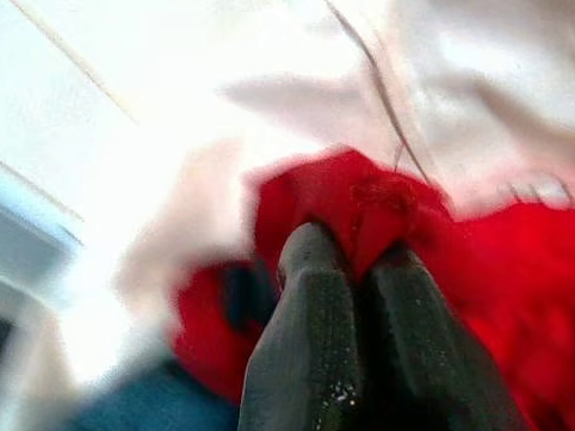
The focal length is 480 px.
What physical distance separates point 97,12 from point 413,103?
14.8cm

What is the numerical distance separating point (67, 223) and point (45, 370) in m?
0.059

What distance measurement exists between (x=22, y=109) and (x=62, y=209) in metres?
0.042

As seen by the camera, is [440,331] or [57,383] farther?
[57,383]

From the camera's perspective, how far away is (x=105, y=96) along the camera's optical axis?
219 millimetres

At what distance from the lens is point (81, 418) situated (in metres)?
0.177

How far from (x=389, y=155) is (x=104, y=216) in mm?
131

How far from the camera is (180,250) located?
21.5 cm

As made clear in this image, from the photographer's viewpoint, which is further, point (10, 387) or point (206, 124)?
point (206, 124)

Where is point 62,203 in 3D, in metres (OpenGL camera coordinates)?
(-0.094, 0.005, -0.205)

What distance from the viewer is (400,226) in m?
0.079

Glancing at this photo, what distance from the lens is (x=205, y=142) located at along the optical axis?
0.714 ft

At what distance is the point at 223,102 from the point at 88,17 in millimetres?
68

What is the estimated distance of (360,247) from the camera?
75 mm

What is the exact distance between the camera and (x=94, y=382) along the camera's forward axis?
19.2cm

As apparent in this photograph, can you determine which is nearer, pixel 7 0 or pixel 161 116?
pixel 7 0

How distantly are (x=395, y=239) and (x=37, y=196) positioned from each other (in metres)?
0.169

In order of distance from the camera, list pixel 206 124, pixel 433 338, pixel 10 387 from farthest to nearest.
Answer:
1. pixel 206 124
2. pixel 10 387
3. pixel 433 338

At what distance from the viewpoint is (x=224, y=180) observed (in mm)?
223

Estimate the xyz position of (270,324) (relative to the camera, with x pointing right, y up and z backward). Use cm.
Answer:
(-0.2, -1.5, -6.7)

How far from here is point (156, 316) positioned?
8.23 inches

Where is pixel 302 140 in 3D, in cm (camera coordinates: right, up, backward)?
(0.7, 3.5, -22.4)

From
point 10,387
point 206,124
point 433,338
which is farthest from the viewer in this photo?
point 206,124
